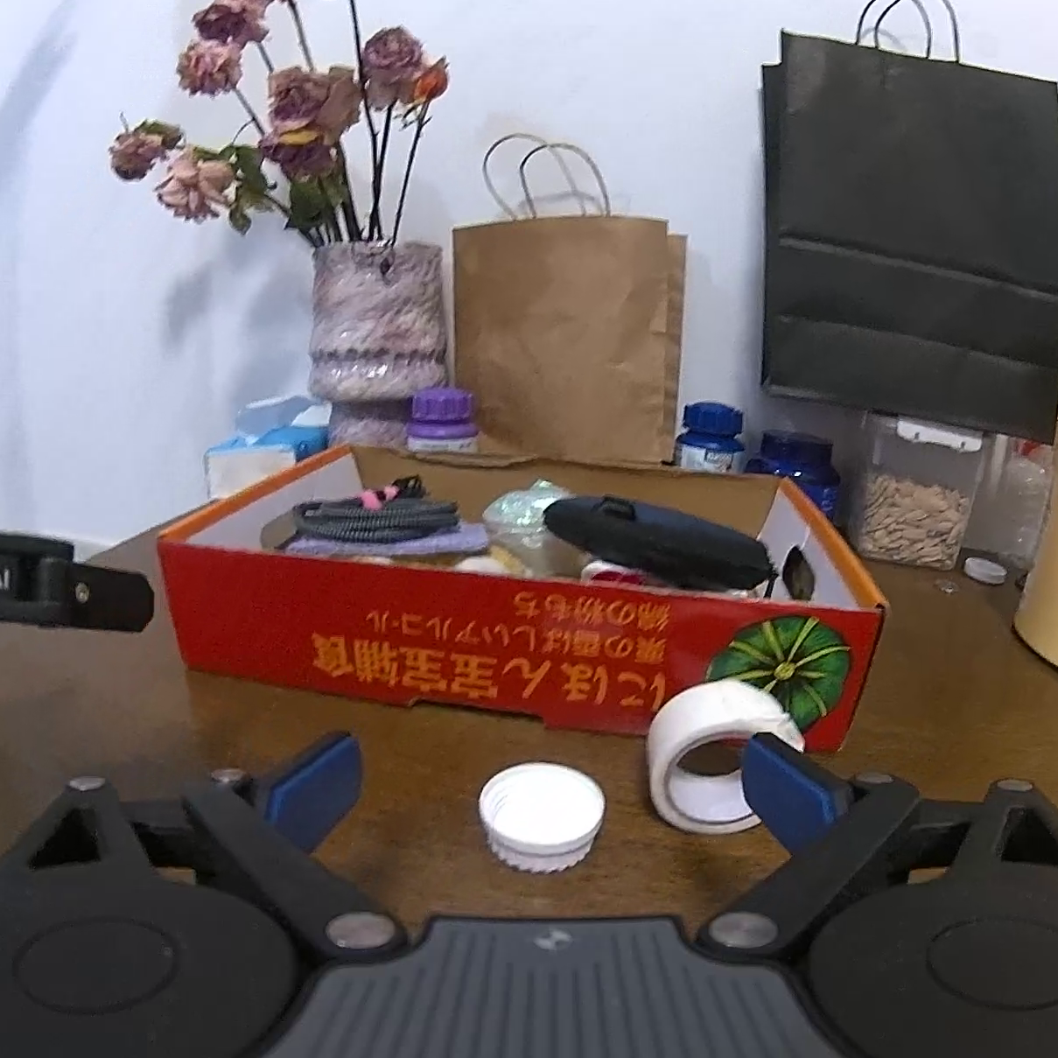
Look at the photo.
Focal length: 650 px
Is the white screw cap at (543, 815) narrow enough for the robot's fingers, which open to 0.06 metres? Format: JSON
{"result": true}

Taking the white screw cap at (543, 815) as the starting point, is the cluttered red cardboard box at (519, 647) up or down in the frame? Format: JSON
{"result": "up"}

